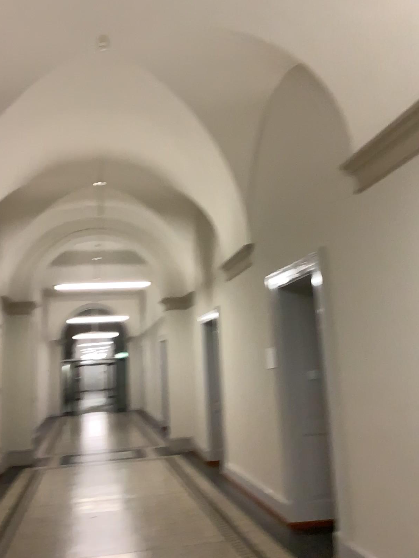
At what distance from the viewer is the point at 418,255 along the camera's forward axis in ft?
11.0

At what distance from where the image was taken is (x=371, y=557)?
3.71 m

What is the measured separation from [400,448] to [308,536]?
65.8 inches

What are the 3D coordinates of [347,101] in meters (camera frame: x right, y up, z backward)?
(0.99, 1.27, -3.96)

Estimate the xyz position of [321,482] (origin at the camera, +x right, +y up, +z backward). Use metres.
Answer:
(0.90, -1.62, -4.51)

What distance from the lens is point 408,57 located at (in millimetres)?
3346

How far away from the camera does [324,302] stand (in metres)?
4.40

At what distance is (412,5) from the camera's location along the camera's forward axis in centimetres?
321

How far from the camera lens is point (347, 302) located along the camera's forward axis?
4.15 meters

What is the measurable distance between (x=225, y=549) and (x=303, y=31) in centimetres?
415

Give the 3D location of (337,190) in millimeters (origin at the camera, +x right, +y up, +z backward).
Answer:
(964, 671, -4200)

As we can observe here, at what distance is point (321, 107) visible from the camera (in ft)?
14.0

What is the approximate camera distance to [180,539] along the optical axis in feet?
16.2

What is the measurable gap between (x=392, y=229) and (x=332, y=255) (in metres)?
0.78

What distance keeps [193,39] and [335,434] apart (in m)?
3.54

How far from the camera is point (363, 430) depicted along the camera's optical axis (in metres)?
3.82
